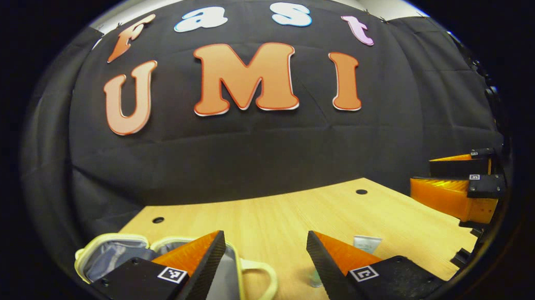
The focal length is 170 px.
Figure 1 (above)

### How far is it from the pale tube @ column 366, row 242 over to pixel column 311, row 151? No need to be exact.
about 52 cm

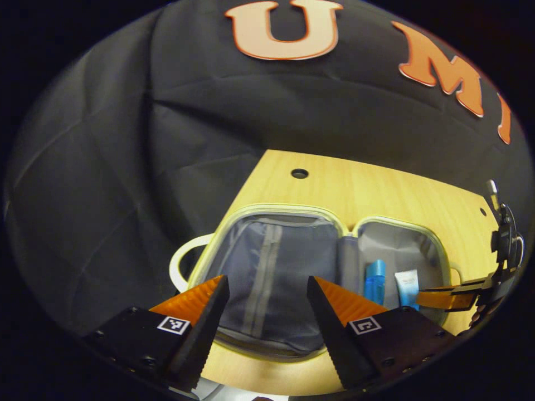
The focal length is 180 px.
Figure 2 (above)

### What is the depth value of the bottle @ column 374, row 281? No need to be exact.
about 27 cm

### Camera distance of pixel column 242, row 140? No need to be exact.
about 65 cm

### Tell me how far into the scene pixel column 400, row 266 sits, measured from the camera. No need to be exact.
about 30 cm

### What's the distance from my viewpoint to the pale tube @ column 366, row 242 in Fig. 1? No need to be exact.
about 21 cm

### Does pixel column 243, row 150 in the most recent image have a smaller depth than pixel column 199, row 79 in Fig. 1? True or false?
false

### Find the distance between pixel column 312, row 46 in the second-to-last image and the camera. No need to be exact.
about 59 cm

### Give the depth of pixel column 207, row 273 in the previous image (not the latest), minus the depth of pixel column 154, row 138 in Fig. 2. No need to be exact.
-48 cm

